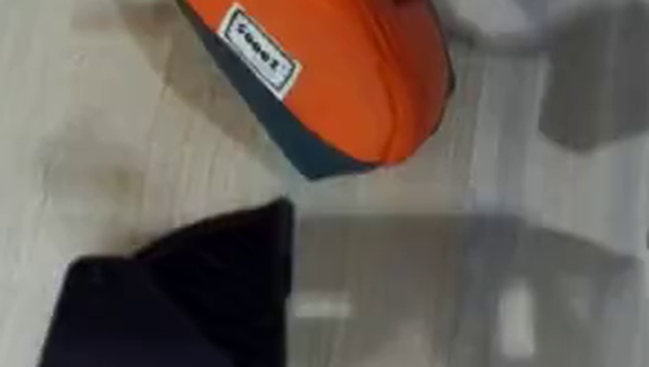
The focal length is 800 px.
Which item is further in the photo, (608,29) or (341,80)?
(608,29)

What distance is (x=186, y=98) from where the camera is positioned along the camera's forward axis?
0.348 meters

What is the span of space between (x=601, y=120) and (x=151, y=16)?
0.659ft

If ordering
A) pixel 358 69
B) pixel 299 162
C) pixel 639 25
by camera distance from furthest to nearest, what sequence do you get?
pixel 639 25
pixel 299 162
pixel 358 69

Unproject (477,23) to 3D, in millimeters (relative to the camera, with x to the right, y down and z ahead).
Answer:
(67, -70, 355)

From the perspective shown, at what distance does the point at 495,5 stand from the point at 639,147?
86 mm

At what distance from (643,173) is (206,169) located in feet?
0.607

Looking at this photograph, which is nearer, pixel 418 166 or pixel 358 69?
pixel 358 69

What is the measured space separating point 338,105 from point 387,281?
3.28 inches

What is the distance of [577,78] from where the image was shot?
35.1cm

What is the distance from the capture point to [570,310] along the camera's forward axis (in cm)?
33.5

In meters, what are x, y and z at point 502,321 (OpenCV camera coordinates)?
(0.073, 0.057, 0.334)

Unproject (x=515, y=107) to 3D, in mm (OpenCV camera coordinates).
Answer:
(82, -33, 349)

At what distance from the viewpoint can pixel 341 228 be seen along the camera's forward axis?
0.339 m

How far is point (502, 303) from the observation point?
1.101 ft

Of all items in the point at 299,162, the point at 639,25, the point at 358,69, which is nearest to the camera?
the point at 358,69

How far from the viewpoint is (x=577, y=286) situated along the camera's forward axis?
33.7 centimetres

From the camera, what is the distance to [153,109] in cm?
34.7

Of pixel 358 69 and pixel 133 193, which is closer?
pixel 358 69

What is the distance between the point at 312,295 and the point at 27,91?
15.2cm

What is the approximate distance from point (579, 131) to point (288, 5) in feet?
0.476

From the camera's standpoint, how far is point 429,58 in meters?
0.289

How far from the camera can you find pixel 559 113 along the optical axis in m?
0.348
